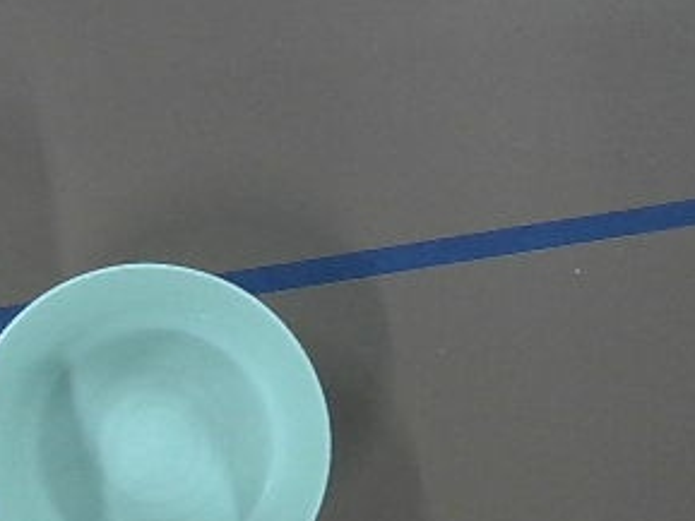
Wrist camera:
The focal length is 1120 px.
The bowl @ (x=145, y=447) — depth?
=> 39.6cm
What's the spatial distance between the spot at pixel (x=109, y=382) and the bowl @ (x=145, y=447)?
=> 2.7cm
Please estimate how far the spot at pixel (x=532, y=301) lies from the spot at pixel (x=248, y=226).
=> 10.9cm
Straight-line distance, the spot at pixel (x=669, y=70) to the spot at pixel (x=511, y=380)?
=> 13.4cm
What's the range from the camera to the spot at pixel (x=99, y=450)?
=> 39.3cm
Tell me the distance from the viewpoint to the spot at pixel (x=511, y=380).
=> 41.4cm
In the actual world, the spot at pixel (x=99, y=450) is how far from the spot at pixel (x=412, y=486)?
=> 11.4cm
